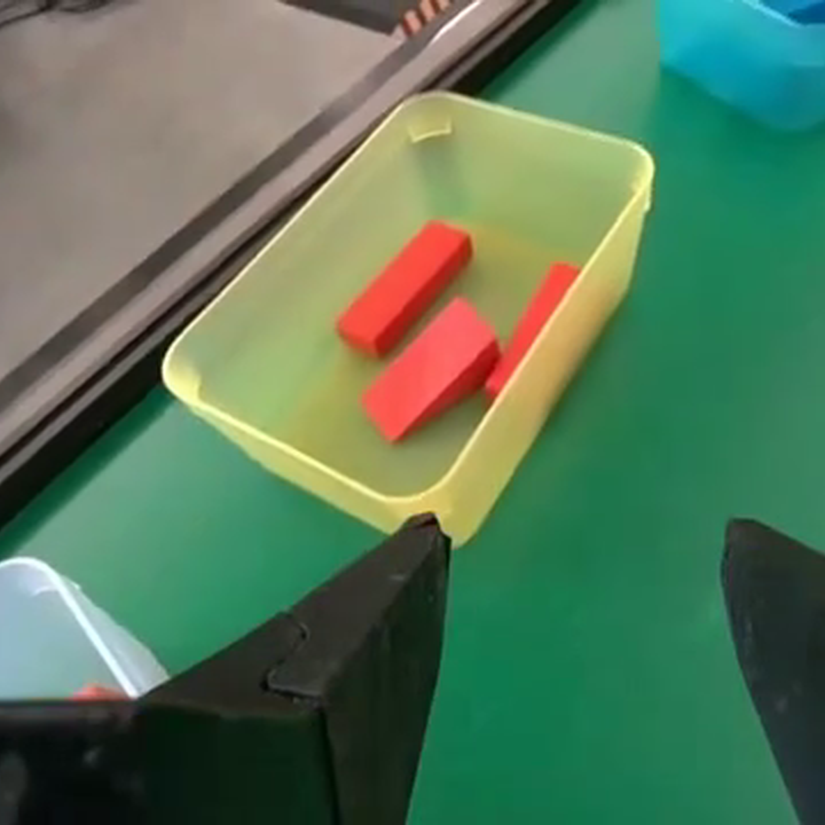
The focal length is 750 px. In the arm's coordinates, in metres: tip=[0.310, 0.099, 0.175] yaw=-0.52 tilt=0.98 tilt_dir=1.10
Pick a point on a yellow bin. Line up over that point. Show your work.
Yellow bin: at (560, 170)
Where the gripper would land: (587, 776)
Error right in the picture ≈ -0.001 m
Error up in the picture ≈ 0.237 m
Picture right, in the arm's axes = (cos(yaw), sin(yaw)) = (cos(-0.52), sin(-0.52)) = (0.868, -0.497)
Picture up, in the arm's axes = (-sin(yaw), cos(yaw)) = (0.497, 0.868)
Move = error right × picture right + error up × picture up = -0.001 × (0.868, -0.497) + 0.237 × (0.497, 0.868) = (0.117, 0.206) m
New position = tip + move = (0.310, 0.099) + (0.117, 0.206) = (0.427, 0.305) m
Length of the move = √(0.117² + 0.206²) = 0.237 m
Lined up before moving (within 0.02 m)? 0.237 ≥ 0.02, so no
